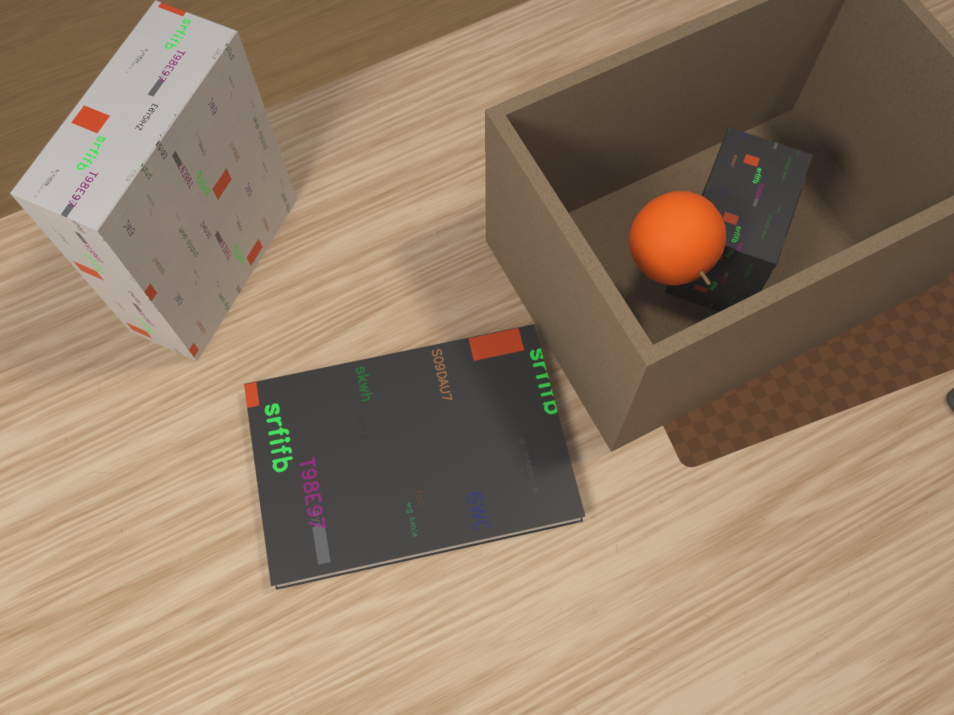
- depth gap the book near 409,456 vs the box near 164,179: 9.2 centimetres
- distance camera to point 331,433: 68.2 centimetres
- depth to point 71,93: 196.6 centimetres
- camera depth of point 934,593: 65.1 centimetres
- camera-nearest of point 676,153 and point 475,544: point 475,544
